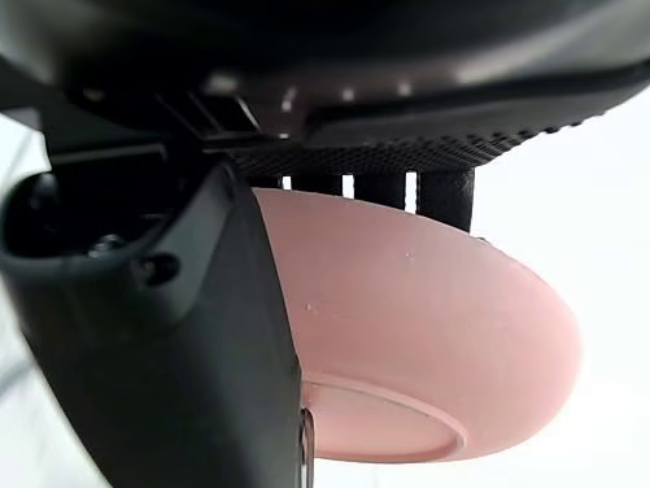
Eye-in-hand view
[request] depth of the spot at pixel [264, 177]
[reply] about 0.089 meters
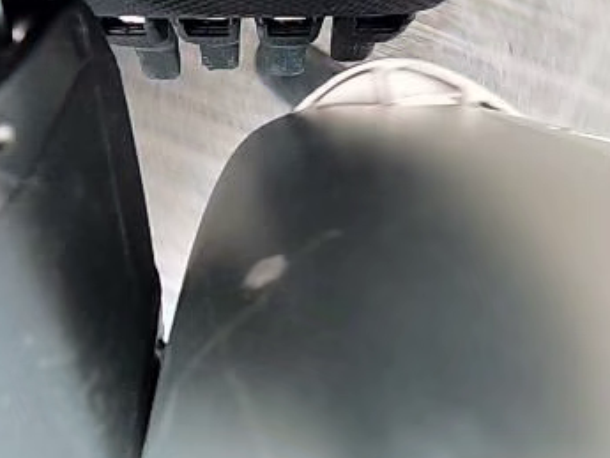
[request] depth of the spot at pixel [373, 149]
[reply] about 0.094 meters
